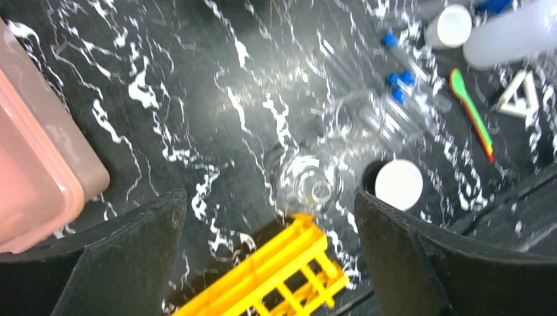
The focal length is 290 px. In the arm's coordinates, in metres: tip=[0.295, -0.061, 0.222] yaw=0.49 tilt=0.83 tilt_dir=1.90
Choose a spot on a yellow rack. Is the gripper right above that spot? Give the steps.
Yellow rack: pixel (296, 247)
Going straight down, the gripper lands at: (241, 165)
Error right in the image ≈ 0.058 m
Error up in the image ≈ -0.087 m
Image right, in the arm's axes = (cos(yaw), sin(yaw)) = (cos(0.49), sin(0.49)) = (0.882, 0.471)
Image up, in the arm's axes = (-sin(yaw), cos(yaw)) = (-0.471, 0.882)
Move = error right × image right + error up × image up = 0.058 × (0.882, 0.471) + (-0.087) × (-0.471, 0.882) = (0.092, -0.049) m
New position = tip + move = (0.295, -0.061) + (0.092, -0.049) = (0.387, -0.110) m
Distance to move = √(0.092² + (-0.049)²) = 0.104 m
Lined up (within 0.02 m)? 0.104 ≥ 0.02, so no
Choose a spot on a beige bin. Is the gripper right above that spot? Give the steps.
Beige bin: pixel (52, 174)
Going straight down, the gripper lands at: (241, 165)
Error right in the image ≈ -0.152 m
Error up in the image ≈ 0.003 m
Image right, in the arm's axes = (cos(yaw), sin(yaw)) = (cos(0.49), sin(0.49)) = (0.882, 0.471)
Image up, in the arm's axes = (-sin(yaw), cos(yaw)) = (-0.471, 0.882)
Move = error right × image right + error up × image up = -0.152 × (0.882, 0.471) + 0.003 × (-0.471, 0.882) = (-0.135, -0.069) m
New position = tip + move = (0.295, -0.061) + (-0.135, -0.069) = (0.160, -0.130) m
Distance to move = √((-0.135)² + (-0.069)²) = 0.152 m
Lined up (within 0.02 m)? 0.152 ≥ 0.02, so no
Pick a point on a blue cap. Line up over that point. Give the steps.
Blue cap: pixel (389, 39)
Going straight down, the gripper lands at: (241, 165)
Error right in the image ≈ 0.189 m
Error up in the image ≈ 0.161 m
Image right, in the arm's axes = (cos(yaw), sin(yaw)) = (cos(0.49), sin(0.49)) = (0.882, 0.471)
Image up, in the arm's axes = (-sin(yaw), cos(yaw)) = (-0.471, 0.882)
Move = error right × image right + error up × image up = 0.189 × (0.882, 0.471) + 0.161 × (-0.471, 0.882) = (0.091, 0.231) m
New position = tip + move = (0.295, -0.061) + (0.091, 0.231) = (0.386, 0.170) m
Distance to move = √(0.091² + 0.231²) = 0.248 m
Lined up before moving (within 0.02 m)? 0.248 ≥ 0.02, so no
